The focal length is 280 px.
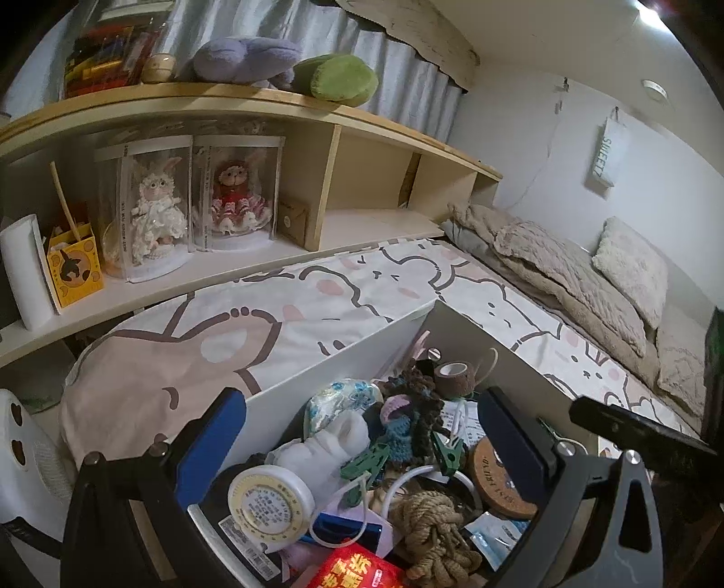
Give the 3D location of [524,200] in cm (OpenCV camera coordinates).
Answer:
(76.3, -51.0, 104.7)

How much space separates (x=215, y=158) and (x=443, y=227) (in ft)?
2.472

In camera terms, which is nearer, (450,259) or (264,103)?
(264,103)

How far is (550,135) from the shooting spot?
83.3 centimetres

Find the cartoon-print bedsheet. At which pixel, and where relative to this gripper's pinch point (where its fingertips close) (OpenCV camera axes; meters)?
(317, 290), offset (-0.066, -0.068, 0.313)

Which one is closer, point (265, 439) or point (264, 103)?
point (265, 439)

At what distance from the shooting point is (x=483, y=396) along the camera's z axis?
0.103 metres

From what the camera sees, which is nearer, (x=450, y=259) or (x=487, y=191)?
(x=450, y=259)

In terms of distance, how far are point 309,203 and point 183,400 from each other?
0.393m

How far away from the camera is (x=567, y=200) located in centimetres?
90.2

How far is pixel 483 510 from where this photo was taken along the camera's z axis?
15.6cm

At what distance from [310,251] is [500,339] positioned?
0.424m

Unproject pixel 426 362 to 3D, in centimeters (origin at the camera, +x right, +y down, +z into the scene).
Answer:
(7.7, 5.9, 30.7)

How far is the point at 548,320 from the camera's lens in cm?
63.7

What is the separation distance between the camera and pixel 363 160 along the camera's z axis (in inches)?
31.68

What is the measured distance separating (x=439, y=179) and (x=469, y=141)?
43.6 cm

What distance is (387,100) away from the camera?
0.766 metres

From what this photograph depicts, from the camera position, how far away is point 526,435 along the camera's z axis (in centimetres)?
7.2
